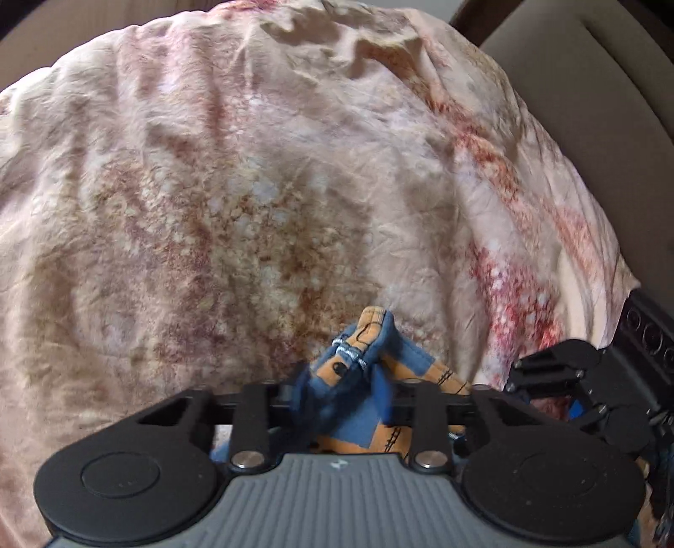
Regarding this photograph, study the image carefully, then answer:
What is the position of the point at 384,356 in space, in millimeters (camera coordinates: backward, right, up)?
(-142, 21, -30)

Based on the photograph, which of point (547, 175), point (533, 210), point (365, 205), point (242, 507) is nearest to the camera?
point (242, 507)

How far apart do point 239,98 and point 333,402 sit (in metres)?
0.193

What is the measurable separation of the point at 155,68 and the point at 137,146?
0.079m

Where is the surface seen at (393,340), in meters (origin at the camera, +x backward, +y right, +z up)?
(-0.147, 0.025, -0.023)

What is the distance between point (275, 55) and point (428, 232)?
0.175 m

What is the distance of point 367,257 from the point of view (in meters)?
0.190

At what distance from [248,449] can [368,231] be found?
6.08 inches

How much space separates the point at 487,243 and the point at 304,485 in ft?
0.826

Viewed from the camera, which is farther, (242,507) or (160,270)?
(160,270)

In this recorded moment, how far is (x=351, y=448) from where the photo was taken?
12.8 cm

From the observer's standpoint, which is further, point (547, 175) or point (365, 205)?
point (547, 175)

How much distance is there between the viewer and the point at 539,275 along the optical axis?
0.834ft

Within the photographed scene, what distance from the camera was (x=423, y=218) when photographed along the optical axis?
202 millimetres

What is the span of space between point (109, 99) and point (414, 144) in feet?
0.774

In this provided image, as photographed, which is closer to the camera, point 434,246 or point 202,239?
point 202,239

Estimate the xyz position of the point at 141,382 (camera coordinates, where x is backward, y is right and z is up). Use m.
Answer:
(-0.116, -0.089, -0.040)

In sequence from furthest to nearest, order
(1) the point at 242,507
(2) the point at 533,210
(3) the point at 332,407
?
(2) the point at 533,210
(3) the point at 332,407
(1) the point at 242,507

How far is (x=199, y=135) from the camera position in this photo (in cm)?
14.7

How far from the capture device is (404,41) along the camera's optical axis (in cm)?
31.1

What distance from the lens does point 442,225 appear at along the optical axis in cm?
21.5

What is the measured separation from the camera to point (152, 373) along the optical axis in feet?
0.391

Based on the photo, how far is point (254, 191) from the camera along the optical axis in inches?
6.13
